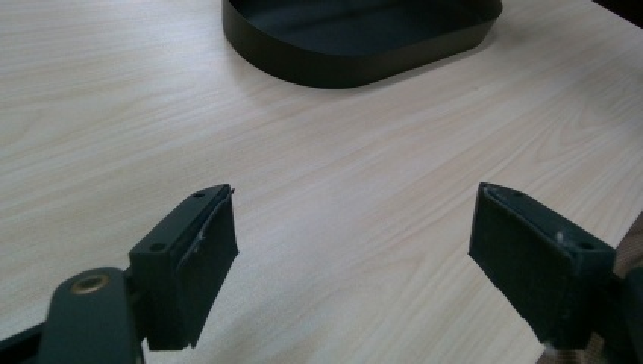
- depth of the spot at (384, 243) relative to the spot at (610, 293), how much more
(in metres) Use a full sentence.
- The extra depth of the spot at (384, 243) over the spot at (610, 293) is 0.117 metres.
- depth of the spot at (314, 111) relative to the spot at (216, 143), how much more
(in metres) Use a full sentence.
- The extra depth of the spot at (314, 111) over the spot at (216, 143) is 0.033 metres.
- What is the depth value of the spot at (73, 29) (metres)? Use a full sentence.
- From where the picture was taken, the spot at (73, 29) is about 0.223 metres away.
- Tell me the distance from the camera to the spot at (402, 149). (in metres) Use a full sentence.
- Measured from the camera, the spot at (402, 149) is 0.223 metres away.
- From where this photo was taken, how far away is the spot at (247, 150) (metres)? Use a full sentence.
- The z-distance from the camera to the spot at (247, 150) is 0.196 metres.
- What is the direct line distance between the spot at (314, 111) and the spot at (247, 150) (metres)? Reply in plain English.
- Straight-line distance, the spot at (314, 111) to the spot at (247, 150): 0.058 metres.
- How far are the spot at (384, 243) and the spot at (216, 143) from each other (metres)? Use a full sentence.
- The spot at (216, 143) lies at a distance from the spot at (384, 243) of about 0.112 metres.
